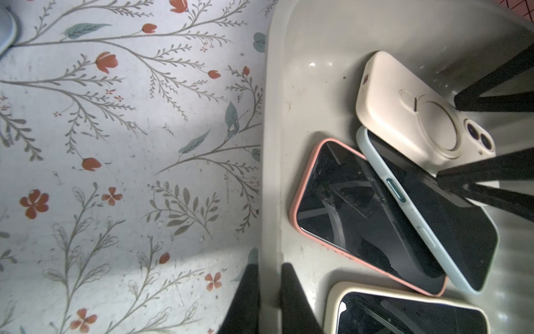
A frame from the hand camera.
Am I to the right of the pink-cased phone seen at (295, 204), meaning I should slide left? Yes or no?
No.
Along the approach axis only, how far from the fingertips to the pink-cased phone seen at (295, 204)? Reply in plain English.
Measured along the approach axis, the fingertips are short of the pink-cased phone seen at (295, 204) by 4.8 cm.
